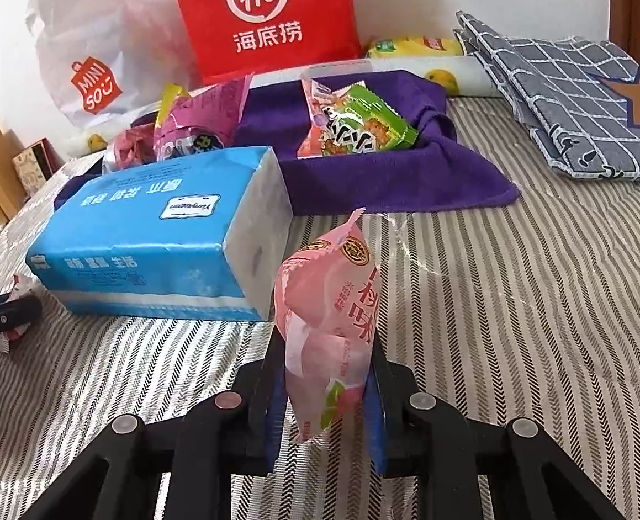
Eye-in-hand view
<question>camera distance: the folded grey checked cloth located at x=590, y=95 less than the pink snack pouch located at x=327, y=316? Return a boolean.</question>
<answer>False</answer>
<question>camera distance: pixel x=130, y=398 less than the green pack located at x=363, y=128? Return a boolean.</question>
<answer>True</answer>
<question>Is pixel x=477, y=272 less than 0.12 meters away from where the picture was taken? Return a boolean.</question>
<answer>False</answer>
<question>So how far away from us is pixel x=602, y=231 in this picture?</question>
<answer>~16.1 centimeters</answer>
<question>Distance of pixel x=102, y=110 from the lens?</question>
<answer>~41.5 centimeters</answer>
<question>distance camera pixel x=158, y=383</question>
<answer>~14.4 centimeters</answer>
